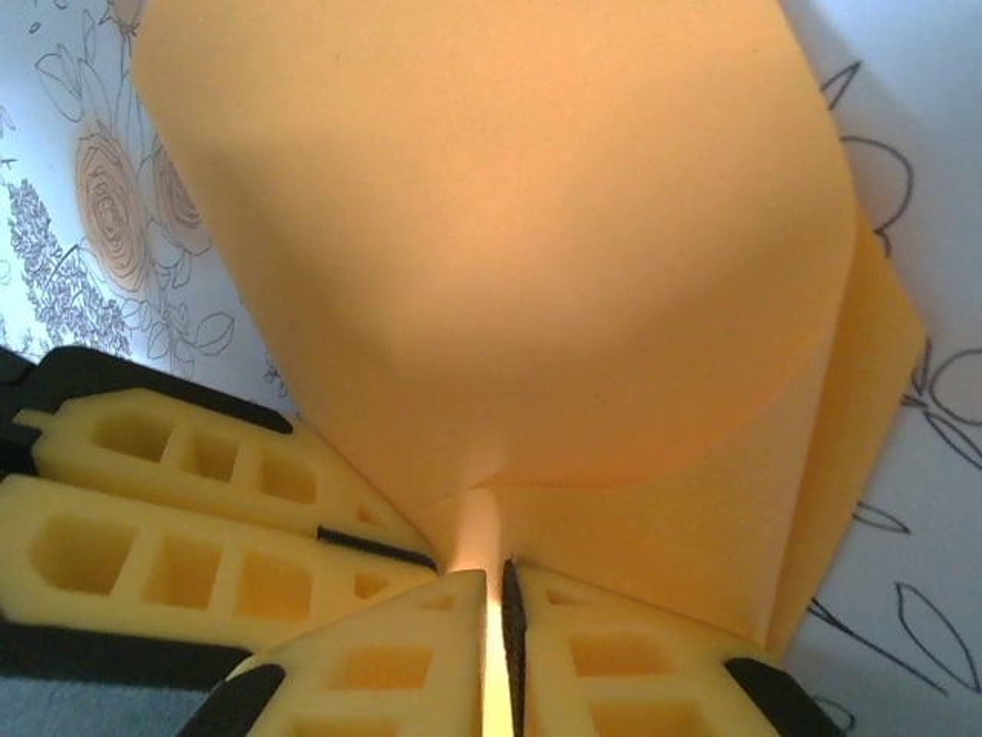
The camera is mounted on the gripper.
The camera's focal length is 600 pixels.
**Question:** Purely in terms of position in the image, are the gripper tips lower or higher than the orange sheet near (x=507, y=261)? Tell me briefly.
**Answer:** In the image, the gripper tips appear lower than the orange sheet near (x=507, y=261).

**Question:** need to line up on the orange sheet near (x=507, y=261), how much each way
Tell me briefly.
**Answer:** It needs 0.0cm right and 5.1cm up.

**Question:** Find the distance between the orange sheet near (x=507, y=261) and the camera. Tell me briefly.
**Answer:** Somewhere near 7.8cm.

